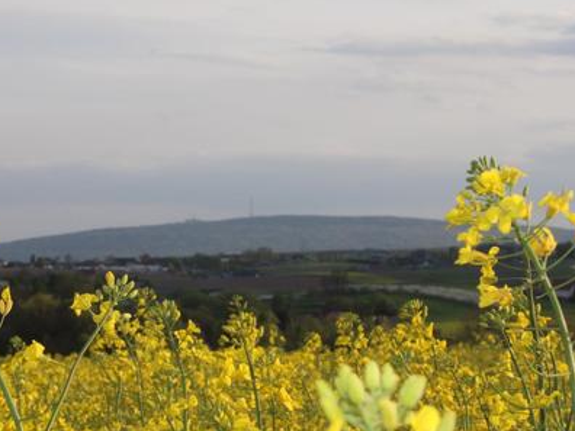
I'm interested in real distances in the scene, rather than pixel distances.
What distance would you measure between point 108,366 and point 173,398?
3287 millimetres

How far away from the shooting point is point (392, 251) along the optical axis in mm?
55707

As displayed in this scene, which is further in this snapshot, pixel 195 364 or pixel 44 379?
pixel 44 379

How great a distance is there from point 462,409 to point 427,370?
1.19 meters

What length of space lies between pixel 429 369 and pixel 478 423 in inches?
72.7

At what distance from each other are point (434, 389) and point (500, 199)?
440 cm

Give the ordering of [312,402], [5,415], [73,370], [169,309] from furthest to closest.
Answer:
[312,402] > [5,415] > [169,309] > [73,370]

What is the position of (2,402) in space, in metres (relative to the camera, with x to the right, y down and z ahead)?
(-1.90, 1.25, 6.48)

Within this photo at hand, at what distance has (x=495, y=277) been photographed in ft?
11.5

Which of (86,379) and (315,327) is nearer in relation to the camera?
(86,379)

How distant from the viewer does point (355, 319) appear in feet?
28.6

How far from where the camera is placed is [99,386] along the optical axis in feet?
31.2

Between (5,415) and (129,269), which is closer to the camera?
(5,415)

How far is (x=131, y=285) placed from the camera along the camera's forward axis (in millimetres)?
3671

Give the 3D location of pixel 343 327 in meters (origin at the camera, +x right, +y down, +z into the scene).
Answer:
(0.49, 0.98, 8.72)

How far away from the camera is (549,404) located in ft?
13.1

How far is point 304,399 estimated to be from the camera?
744cm

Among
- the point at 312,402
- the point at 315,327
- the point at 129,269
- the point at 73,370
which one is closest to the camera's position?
the point at 73,370

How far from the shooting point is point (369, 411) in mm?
1144

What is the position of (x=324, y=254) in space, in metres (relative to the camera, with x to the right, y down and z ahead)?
(2.03, 2.16, 54.56)

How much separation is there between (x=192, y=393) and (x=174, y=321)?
385mm

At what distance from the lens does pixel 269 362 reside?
5403 millimetres

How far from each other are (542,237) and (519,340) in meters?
2.31
